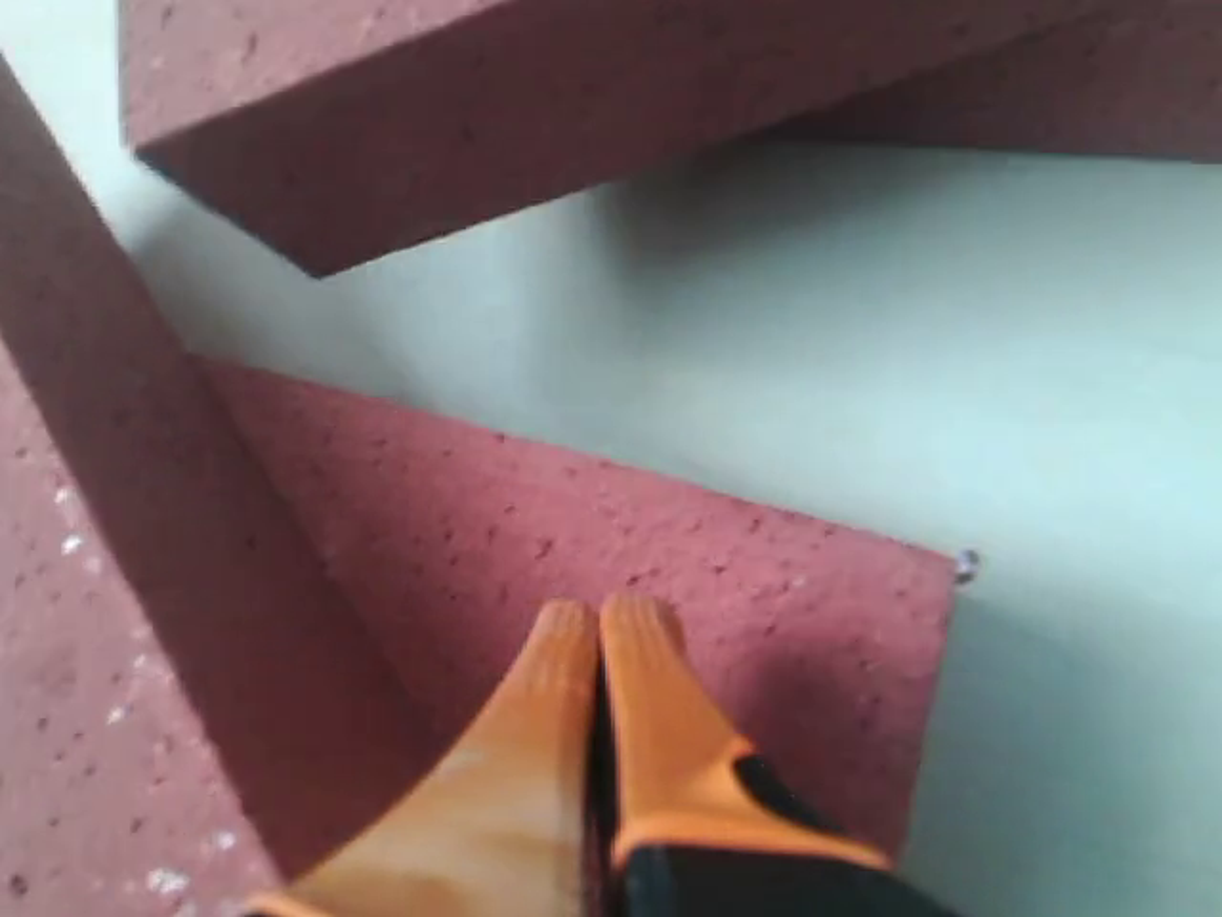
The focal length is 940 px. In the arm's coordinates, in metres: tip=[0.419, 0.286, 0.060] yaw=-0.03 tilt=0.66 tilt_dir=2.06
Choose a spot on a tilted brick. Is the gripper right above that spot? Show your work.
Tilted brick: pixel (96, 669)
Where the gripper would land: (730, 650)
Gap right in the image: about -0.055 m
Gap up in the image: about -0.001 m
Image right, in the arm's axes = (cos(yaw), sin(yaw)) = (cos(-0.03), sin(-0.03)) = (1.000, -0.030)
Image up, in the arm's axes = (-sin(yaw), cos(yaw)) = (0.030, 1.000)
Move = gap right * image right + gap up * image up = -0.055 * (1.000, -0.030) + (-0.001) * (0.030, 1.000) = (-0.055, 0.001) m
Goal = tip + move = (0.419, 0.286) + (-0.055, 0.001) = (0.364, 0.287) m
Length of the move = sqrt((-0.055)^2 + 0.001^2) = 0.055 m
Lined up (within 0.02 m)? 0.055 >= 0.02, so no
